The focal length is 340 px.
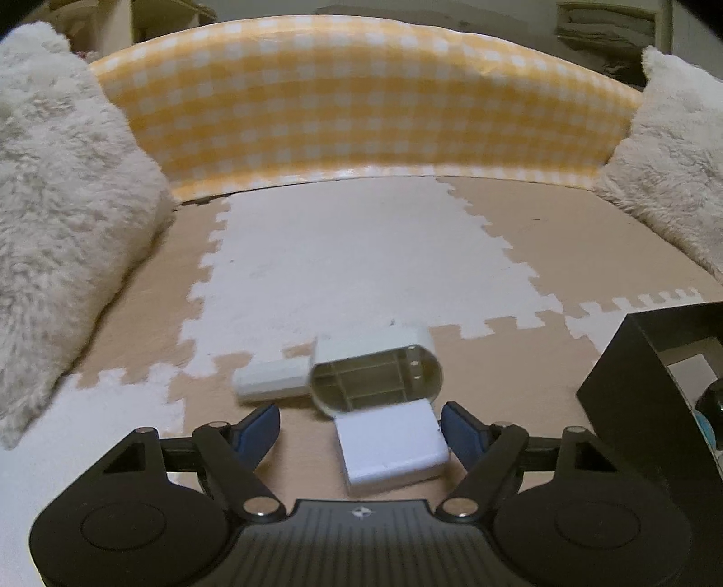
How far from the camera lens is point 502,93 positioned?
335mm

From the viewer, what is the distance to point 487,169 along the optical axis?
44.8 centimetres

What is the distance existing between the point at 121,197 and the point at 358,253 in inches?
9.05

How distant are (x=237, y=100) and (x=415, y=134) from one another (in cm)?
23.2

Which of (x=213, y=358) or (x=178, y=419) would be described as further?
(x=213, y=358)

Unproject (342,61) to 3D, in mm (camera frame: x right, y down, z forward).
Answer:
(-20, -301, 290)

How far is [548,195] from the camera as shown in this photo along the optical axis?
0.42 metres

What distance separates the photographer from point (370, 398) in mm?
159

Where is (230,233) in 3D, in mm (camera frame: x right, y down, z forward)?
(-137, -102, 329)

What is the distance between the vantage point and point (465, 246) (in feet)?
1.01

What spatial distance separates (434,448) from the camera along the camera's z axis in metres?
0.14

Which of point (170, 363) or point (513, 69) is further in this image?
point (513, 69)

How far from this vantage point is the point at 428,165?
1.439 ft

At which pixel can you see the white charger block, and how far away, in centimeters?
(391, 445), 14.5 centimeters

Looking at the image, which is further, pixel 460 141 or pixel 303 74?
pixel 460 141

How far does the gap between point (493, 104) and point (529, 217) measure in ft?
0.55

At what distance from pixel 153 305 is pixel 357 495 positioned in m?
0.22

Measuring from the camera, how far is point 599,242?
0.33 metres
